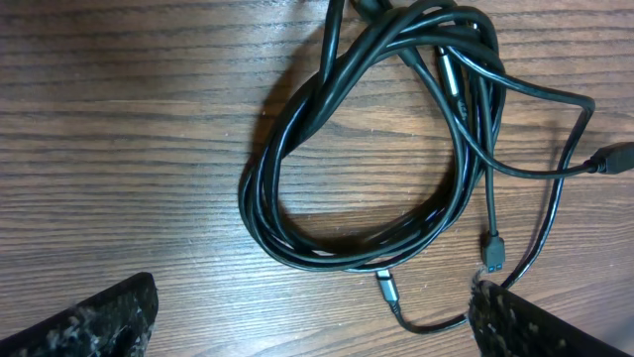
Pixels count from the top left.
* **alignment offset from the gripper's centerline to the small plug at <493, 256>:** 12.5 centimeters to the right, 7.6 centimeters down.
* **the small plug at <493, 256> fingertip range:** 18.1 centimeters.
